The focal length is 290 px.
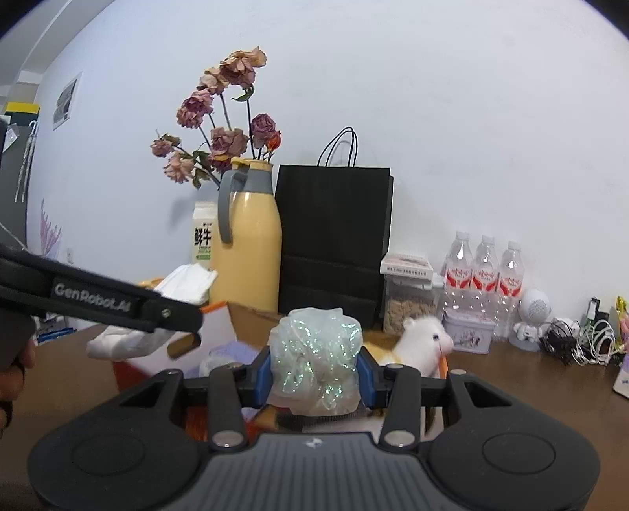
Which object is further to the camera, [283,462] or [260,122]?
[260,122]

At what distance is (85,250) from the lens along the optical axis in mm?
1116

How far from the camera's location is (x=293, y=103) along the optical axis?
673 mm

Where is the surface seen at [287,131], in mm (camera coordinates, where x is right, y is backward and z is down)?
(-72, -693, -398)

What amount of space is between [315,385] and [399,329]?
46.5 centimetres

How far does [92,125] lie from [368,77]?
1.362 m

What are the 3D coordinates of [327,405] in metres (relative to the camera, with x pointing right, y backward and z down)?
(0.006, -0.124, 0.055)

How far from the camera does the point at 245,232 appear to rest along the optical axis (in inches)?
19.55

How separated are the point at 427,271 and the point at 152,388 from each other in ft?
1.623

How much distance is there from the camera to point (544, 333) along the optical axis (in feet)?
1.711

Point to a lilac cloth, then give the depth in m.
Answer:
(232,350), 0.352 m

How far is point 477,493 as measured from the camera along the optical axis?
3.5 centimetres

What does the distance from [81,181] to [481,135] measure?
1680 millimetres

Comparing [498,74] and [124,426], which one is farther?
[498,74]

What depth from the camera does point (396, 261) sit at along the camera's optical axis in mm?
528

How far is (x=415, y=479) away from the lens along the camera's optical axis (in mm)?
43

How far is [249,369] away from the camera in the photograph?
0.104 meters

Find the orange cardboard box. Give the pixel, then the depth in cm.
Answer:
(214, 306), 42.1 cm

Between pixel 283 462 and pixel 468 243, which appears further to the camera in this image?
pixel 468 243
